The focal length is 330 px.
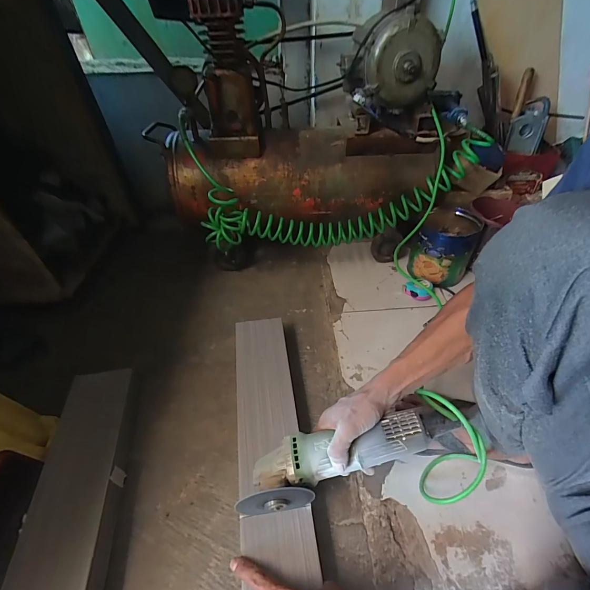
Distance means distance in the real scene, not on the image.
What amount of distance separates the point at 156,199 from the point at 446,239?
82.1cm

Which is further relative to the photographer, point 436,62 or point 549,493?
point 436,62

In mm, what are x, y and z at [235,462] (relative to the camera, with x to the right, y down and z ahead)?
(-98, 283, 544)

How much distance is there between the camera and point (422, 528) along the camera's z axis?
17.91 inches

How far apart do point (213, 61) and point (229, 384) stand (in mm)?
633

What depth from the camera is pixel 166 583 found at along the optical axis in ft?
1.433

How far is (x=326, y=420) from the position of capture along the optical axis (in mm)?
450

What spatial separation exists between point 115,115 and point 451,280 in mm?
958

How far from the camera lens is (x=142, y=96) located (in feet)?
2.918

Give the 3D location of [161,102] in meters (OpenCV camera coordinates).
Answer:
(-0.329, -0.477, 0.877)

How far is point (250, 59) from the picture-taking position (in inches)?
31.36

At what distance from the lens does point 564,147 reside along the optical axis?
983 millimetres

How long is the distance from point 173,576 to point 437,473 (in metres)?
0.415

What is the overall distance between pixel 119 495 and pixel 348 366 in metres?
0.446

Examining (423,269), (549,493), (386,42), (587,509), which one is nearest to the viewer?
(587,509)

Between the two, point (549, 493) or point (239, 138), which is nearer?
point (549, 493)

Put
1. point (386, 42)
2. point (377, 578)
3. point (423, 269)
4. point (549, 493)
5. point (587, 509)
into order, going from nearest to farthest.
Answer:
point (587, 509) < point (549, 493) < point (377, 578) < point (386, 42) < point (423, 269)

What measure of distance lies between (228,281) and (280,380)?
0.344 metres

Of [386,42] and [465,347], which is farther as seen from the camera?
[386,42]

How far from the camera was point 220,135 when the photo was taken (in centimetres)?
73.3

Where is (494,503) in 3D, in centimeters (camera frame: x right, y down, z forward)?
(30.8, 32.3, 46.8)

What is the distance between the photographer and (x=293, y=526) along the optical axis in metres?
0.437

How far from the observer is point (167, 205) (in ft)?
3.373
